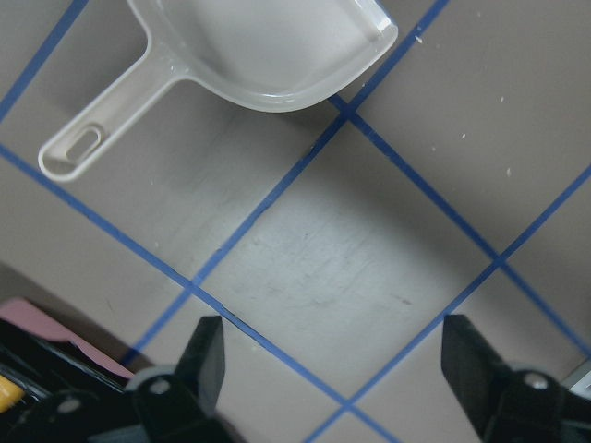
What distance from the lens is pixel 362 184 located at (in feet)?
1.44

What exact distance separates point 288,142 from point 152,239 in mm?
166

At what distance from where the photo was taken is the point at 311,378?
49.6cm

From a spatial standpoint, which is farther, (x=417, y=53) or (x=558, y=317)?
(x=558, y=317)

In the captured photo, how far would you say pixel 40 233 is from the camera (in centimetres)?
41.8

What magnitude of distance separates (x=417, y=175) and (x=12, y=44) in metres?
0.39

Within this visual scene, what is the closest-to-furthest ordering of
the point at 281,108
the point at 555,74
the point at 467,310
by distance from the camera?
the point at 281,108 < the point at 555,74 < the point at 467,310

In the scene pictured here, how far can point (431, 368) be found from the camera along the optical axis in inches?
20.02

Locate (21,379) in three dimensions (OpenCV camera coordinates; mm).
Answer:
(-233, 132, 355)

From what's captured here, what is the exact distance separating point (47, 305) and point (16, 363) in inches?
3.41

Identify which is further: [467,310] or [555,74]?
[467,310]

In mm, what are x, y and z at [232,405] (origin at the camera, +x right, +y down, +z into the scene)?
(-81, 213, 495)

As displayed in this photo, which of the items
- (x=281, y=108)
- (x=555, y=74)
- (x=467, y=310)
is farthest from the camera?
(x=467, y=310)

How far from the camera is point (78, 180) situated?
40.8 centimetres

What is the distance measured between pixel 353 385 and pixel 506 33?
0.41 meters

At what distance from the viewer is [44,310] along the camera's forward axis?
1.444 feet

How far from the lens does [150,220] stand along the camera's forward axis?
1.396 feet

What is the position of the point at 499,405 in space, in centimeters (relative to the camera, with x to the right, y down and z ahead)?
(4.4, 4.2, 9.8)

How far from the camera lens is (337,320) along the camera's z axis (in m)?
0.48

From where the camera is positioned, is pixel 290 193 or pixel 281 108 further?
pixel 290 193

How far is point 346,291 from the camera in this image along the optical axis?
469 millimetres

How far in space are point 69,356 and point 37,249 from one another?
0.360 ft

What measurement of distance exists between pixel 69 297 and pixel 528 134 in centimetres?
49.8
